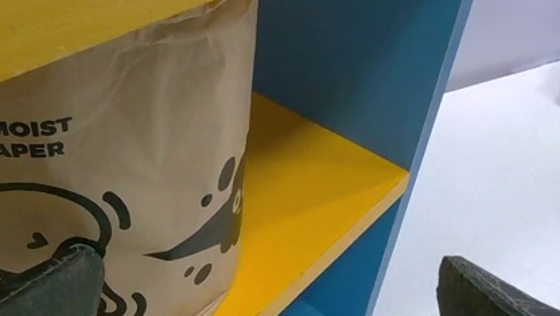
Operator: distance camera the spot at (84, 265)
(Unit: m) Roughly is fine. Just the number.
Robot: 0.14
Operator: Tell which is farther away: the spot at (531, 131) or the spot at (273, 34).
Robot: spot at (531, 131)
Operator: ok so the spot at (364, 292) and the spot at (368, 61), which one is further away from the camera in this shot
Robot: spot at (364, 292)
